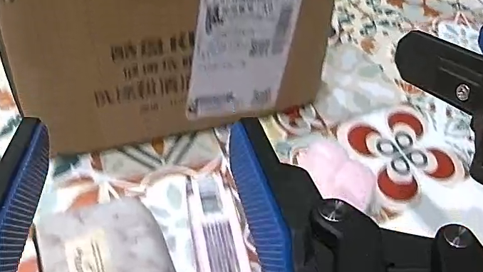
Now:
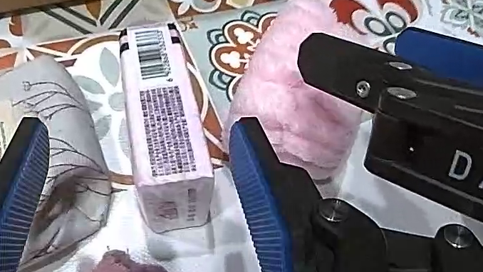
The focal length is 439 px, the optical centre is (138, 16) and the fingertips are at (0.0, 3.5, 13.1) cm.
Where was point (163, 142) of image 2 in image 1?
[219, 258]
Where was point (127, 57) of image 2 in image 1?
[192, 199]
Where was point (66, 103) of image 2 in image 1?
[147, 230]
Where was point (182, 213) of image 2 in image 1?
out of view
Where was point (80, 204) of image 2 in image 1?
out of view
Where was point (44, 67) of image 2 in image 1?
[127, 203]
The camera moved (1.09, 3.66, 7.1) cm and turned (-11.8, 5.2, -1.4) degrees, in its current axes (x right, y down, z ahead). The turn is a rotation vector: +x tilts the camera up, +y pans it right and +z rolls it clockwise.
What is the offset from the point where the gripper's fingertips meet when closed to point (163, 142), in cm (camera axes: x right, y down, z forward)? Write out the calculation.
Match in image 1: (219, 258)
Lens distortion: too large to triangulate
Estimated depth ≈ 14.3 cm
Right of the camera = (x - centre x) · depth / focal length = (163 - 138) · 14.3 / 439 = 0.8 cm
Down from the camera = (y - centre y) · depth / focal length = (142 - 16) · 14.3 / 439 = 4.1 cm
Offset = (right, down, depth) - fingertips = (0.8, 4.1, 14.3) - (0.0, 3.5, 13.1) = (0.8, 0.6, 1.2) cm
Between the fingers? maybe
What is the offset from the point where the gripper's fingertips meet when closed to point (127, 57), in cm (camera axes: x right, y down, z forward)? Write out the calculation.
Match in image 1: (192, 199)
Lens distortion: too large to triangulate
Estimated depth ≈ 17.1 cm
Right of the camera = (x - centre x) · depth / focal length = (127 - 138) · 17.1 / 439 = -0.4 cm
Down from the camera = (y - centre y) · depth / focal length = (57 - 16) · 17.1 / 439 = 1.6 cm
Offset = (right, down, depth) - fingertips = (-0.4, 1.6, 17.1) - (0.0, 3.5, 13.1) = (-0.4, -1.9, 4.0) cm
Between the fingers? no
